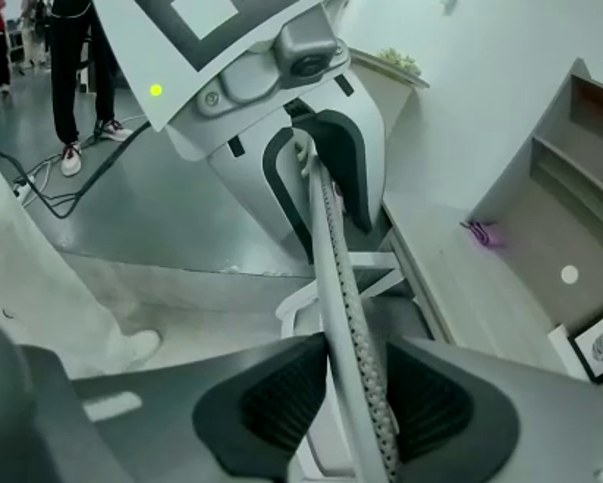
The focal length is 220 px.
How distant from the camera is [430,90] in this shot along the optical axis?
0.890 meters

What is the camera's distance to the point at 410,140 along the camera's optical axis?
105.9 centimetres

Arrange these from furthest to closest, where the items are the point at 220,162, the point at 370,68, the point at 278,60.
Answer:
the point at 370,68 → the point at 220,162 → the point at 278,60

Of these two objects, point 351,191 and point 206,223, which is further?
point 206,223

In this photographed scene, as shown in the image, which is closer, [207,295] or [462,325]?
[462,325]

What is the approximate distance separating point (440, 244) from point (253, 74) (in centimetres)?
52.8

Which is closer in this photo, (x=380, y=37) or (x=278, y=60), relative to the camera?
(x=278, y=60)

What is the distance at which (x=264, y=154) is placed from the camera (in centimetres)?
11.3

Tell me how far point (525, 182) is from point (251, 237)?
1.034 metres

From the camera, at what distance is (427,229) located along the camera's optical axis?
496mm

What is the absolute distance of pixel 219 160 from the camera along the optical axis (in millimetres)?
111

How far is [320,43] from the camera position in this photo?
0.236ft

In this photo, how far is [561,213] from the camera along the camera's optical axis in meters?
0.347

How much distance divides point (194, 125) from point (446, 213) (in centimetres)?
70.1

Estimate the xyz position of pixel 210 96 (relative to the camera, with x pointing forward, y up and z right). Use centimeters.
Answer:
(9.2, 6.6, -4.5)

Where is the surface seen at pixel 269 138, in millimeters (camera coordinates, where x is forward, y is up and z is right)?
(110, 52, -18)

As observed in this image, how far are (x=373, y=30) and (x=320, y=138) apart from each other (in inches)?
100.20

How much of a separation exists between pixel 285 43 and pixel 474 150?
936 millimetres

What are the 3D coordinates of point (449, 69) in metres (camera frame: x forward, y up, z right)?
(0.749, 0.857, 0.686)

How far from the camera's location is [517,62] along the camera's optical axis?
1.358 ft

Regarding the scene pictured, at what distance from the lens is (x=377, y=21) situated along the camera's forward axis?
1511 mm

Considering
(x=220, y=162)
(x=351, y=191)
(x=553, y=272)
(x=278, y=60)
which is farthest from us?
(x=553, y=272)

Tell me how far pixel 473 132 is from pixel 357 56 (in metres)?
0.554
